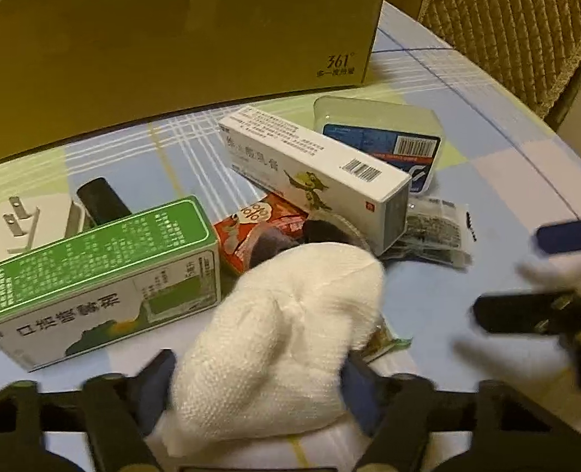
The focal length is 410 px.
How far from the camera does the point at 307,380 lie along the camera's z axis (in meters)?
0.140

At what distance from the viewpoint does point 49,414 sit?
75 millimetres

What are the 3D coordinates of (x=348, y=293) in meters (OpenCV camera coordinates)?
(0.022, 0.022, 0.152)

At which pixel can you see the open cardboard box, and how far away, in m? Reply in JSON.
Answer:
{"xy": [160, 49], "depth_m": 0.255}

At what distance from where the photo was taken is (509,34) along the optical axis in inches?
28.47

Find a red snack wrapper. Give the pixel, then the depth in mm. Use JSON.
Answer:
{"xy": [258, 228], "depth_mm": 216}

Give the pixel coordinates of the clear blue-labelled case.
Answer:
(384, 141)

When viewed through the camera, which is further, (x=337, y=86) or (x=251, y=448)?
(x=337, y=86)

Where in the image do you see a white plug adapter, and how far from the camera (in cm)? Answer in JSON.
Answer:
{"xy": [24, 223], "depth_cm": 19.1}

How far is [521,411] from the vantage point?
0.076 meters

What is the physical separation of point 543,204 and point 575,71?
0.632 meters

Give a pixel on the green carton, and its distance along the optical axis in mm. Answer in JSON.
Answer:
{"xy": [95, 278], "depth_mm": 153}

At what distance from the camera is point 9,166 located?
26.3 centimetres

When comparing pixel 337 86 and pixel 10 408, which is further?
pixel 337 86

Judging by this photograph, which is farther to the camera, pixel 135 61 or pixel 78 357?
pixel 135 61

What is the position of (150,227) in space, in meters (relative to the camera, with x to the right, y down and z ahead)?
(-0.061, -0.004, 0.172)

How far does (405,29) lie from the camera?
1.552 ft

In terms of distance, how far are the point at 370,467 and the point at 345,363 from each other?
72mm

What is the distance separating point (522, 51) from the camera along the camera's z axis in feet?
2.344

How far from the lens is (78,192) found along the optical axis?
0.243 meters

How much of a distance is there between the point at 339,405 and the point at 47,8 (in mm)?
272

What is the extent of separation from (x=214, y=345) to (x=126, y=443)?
6.1cm

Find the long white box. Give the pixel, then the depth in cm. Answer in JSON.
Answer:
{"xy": [313, 169], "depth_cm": 21.2}
